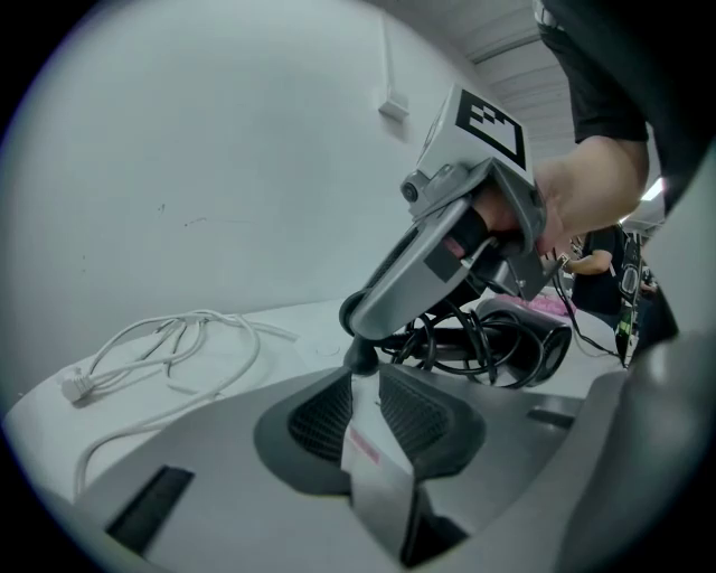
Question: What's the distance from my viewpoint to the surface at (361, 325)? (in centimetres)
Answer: 10.0

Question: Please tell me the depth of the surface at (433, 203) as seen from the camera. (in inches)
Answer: 4.4

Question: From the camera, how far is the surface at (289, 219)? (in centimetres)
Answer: 31.1

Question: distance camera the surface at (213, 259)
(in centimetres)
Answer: 25.2

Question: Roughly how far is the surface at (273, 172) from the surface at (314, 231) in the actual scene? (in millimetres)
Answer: 146

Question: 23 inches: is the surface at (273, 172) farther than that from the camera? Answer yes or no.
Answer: No.

